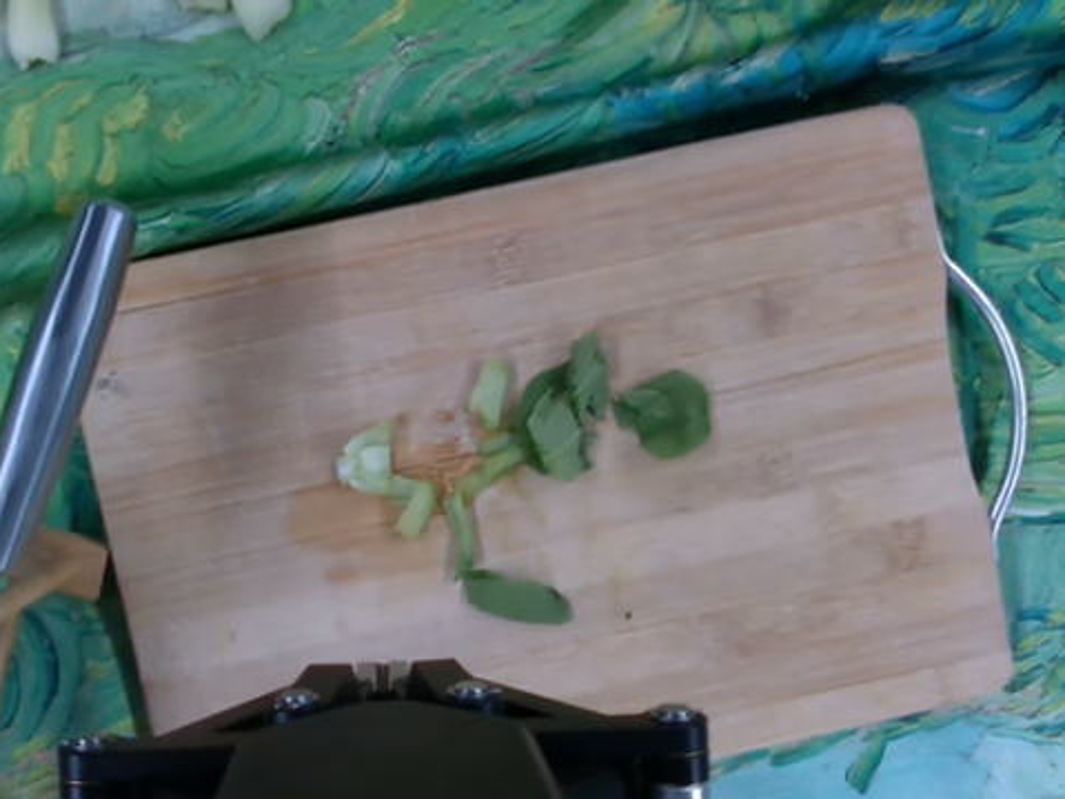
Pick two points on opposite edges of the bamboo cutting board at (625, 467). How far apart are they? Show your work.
Physical span ~ 33.3 cm
Endpoints: (119, 573), (957, 398)
Span in the image = sqrt((957 - 119)**2 + (573 - 398)**2) = 856 px
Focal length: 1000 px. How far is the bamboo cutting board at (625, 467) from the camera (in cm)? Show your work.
Depth = focal length * physical span / span in the image = 1000 * 33.3 / 856 = 38.9 cm
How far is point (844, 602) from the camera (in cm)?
39.8
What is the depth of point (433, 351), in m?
0.386
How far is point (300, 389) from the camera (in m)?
0.385
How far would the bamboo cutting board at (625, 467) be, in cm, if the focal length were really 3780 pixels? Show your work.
Depth = focal length * physical span / span in the image = 3780 * 33.3 / 856 = 147.0 cm
